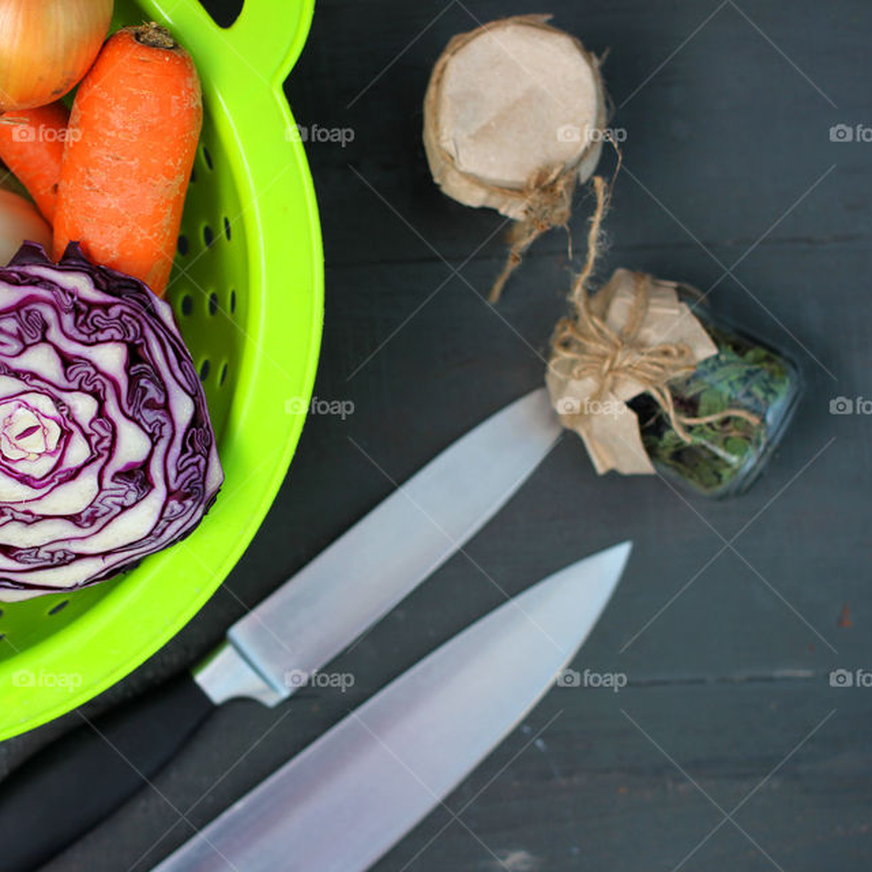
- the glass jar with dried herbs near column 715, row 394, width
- 7.2 centimetres
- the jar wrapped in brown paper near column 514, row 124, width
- 7.4 centimetres
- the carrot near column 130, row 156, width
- 4.7 centimetres
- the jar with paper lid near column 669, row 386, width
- 7.9 centimetres
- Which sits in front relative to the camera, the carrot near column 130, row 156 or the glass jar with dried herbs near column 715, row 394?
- The carrot
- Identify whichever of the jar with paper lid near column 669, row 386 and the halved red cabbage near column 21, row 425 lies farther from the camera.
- The jar with paper lid
